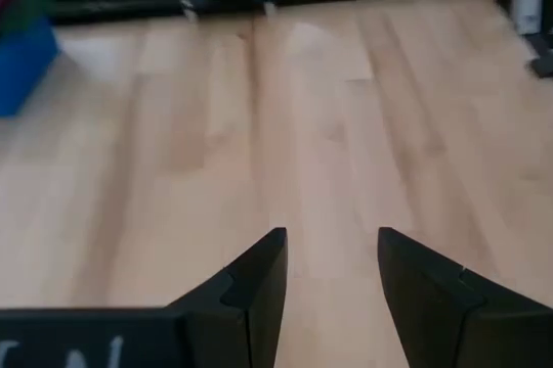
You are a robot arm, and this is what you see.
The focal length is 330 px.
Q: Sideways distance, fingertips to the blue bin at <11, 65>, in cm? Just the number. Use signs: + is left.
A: 33.1
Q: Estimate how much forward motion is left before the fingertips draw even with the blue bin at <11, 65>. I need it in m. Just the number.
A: 0.285
